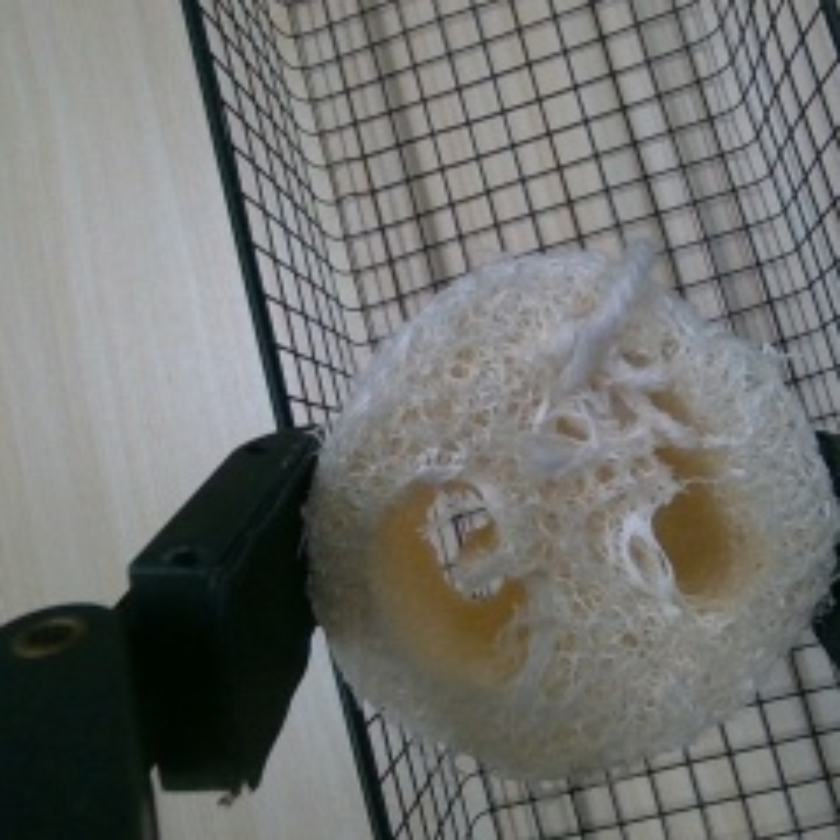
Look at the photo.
For a two-finger grasp, how wide is the loofah sponge seen at (x=572, y=509)? Answer in a sentence.
Answer:
The estimated width of the loofah sponge seen at (x=572, y=509) is 50 millimetres.
need distance the basket seen at (x=453, y=131) to the loofah sponge seen at (x=572, y=509)
Answer in a sentence.
Answer:
The distance of the basket seen at (x=453, y=131) from the loofah sponge seen at (x=572, y=509) is about 219 millimetres.
What's the range from the camera to the basket seen at (x=453, y=131)? Answer in a sentence.
Answer:
In camera coordinates, the basket seen at (x=453, y=131) has a depth of 262 millimetres.
